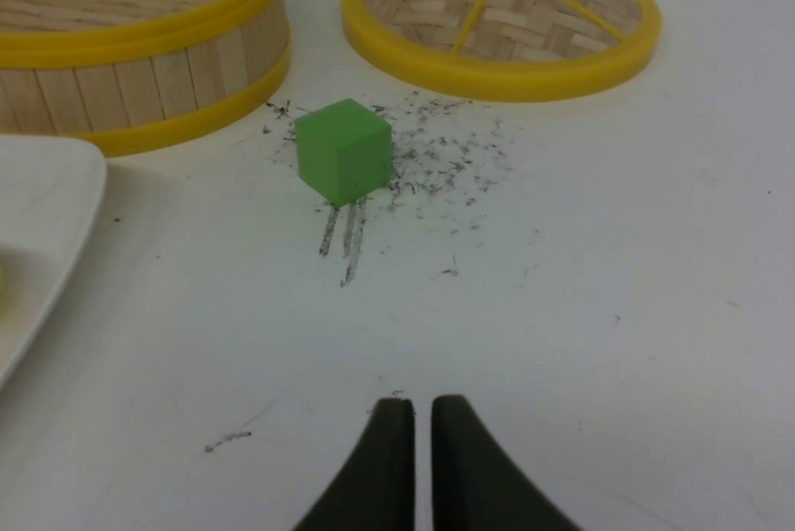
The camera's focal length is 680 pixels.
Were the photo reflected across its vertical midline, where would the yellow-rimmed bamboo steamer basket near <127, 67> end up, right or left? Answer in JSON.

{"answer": "right"}

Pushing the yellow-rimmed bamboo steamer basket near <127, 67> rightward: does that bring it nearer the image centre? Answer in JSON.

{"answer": "yes"}

